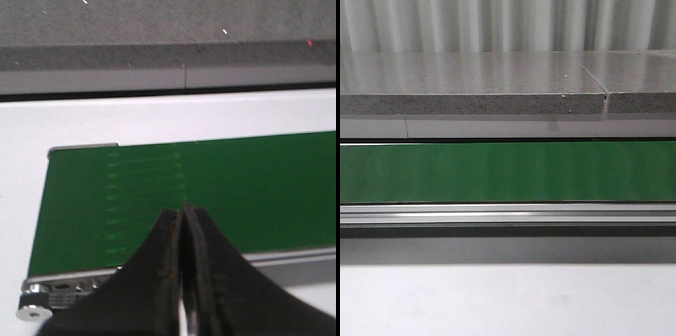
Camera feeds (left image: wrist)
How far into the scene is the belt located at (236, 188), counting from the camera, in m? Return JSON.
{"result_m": 0.359}
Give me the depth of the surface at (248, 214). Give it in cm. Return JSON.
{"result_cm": 33.7}
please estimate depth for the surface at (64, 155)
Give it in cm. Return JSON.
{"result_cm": 39.1}
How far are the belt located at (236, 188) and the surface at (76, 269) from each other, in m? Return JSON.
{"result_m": 0.173}
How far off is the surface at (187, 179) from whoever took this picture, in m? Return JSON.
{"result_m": 0.368}
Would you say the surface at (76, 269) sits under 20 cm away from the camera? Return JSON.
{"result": false}
